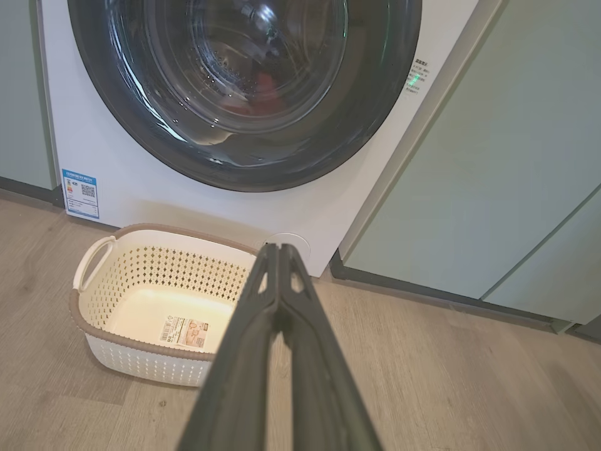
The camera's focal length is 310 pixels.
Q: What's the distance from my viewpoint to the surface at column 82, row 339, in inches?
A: 19.8 inches
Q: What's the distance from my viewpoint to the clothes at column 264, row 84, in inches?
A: 19.6 inches
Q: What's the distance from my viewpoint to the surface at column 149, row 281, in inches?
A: 23.9 inches
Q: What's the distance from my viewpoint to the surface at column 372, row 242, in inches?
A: 27.8 inches
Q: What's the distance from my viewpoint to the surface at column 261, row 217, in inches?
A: 25.7 inches
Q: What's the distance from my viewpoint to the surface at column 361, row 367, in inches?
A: 25.8 inches
